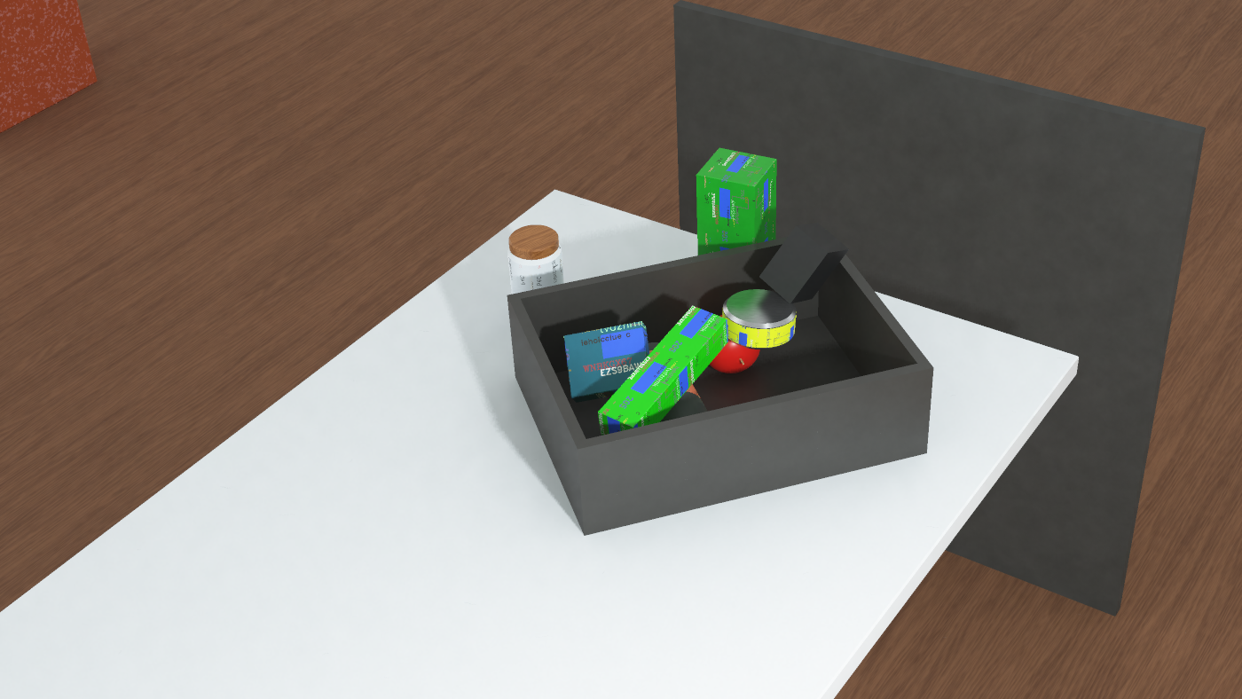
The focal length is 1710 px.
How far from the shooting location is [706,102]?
8.586 feet

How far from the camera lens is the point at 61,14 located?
4.18 meters

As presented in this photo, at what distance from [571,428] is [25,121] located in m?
2.85

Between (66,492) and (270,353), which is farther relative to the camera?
(270,353)

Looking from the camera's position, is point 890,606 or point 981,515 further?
point 981,515

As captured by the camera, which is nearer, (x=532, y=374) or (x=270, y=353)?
(x=532, y=374)

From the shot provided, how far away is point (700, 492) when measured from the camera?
184.5 cm

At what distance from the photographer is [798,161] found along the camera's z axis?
2574 millimetres

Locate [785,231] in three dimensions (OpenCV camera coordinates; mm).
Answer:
(256, -183, 2661)

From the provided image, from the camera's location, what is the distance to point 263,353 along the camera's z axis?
335.7cm

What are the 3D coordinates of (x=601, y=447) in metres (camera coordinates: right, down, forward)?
(-0.021, 0.101, 1.767)

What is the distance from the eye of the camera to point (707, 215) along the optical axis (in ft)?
6.82

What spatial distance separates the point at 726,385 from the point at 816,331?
156mm

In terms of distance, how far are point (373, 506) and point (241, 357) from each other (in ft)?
5.08

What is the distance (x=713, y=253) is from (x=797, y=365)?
16.8cm

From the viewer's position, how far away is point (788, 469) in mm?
1864

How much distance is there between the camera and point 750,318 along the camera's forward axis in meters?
1.95
